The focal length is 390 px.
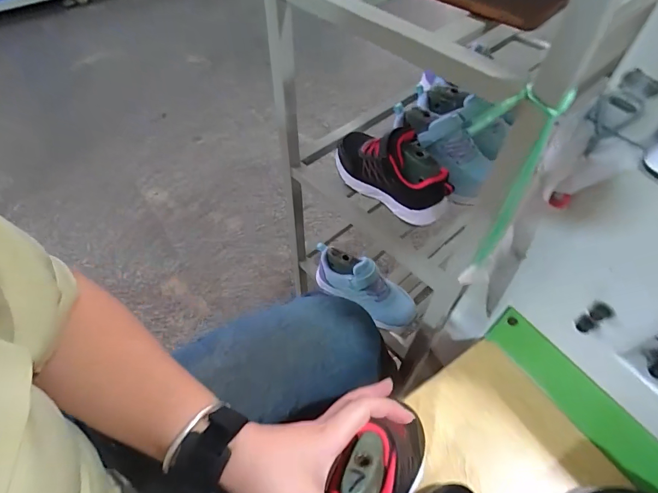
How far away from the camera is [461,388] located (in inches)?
18.06

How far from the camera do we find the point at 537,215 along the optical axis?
342 millimetres

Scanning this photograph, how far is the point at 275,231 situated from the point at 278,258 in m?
0.137

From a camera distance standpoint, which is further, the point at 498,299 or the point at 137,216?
the point at 137,216

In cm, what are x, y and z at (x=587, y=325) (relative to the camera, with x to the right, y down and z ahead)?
(23.1, 7.1, 35.3)

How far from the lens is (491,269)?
1.418 ft

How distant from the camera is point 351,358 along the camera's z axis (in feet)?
1.436

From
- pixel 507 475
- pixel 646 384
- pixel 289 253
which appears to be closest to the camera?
pixel 646 384

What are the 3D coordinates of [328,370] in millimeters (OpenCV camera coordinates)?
(-2, 137, 429)

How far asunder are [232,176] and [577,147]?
5.297ft

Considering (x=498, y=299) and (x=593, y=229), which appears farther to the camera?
(x=498, y=299)

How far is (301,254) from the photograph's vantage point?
2.464 feet

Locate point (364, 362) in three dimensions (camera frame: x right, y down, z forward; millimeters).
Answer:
(39, 131, 439)

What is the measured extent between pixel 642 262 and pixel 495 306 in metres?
0.178

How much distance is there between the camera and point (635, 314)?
1.048 feet

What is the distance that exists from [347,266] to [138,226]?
124.7 cm

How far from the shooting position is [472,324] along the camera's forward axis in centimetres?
52.2

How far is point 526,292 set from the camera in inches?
16.01

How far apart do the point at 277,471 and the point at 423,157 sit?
354 mm

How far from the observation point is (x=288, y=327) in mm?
442

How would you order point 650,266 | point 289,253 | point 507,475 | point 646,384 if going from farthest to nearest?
point 289,253 → point 507,475 → point 646,384 → point 650,266

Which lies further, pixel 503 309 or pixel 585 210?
pixel 503 309

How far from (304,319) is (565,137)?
12.11 inches
